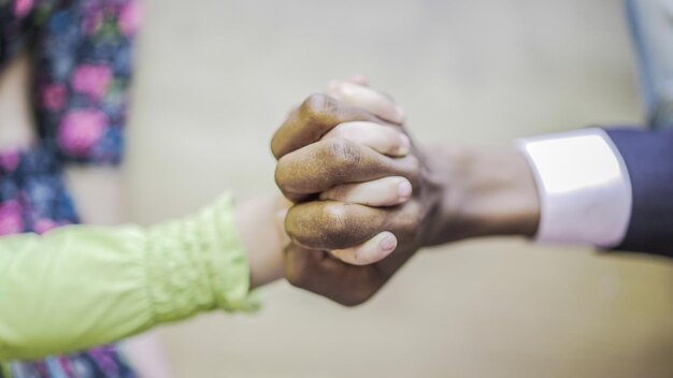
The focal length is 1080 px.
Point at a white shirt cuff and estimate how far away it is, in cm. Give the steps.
Pixel: (580, 188)
Opposite edges: (557, 134), (604, 247)
Span in pixels = √((604 - 557)² + (247 - 134)²) = 122 px
True span ≈ 7.0 cm
Depth = focal length × true span / span in pixels = 1080 × 7.0 / 122 = 62.0 cm
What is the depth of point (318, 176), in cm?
51.7
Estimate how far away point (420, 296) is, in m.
0.862
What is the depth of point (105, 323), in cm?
57.5
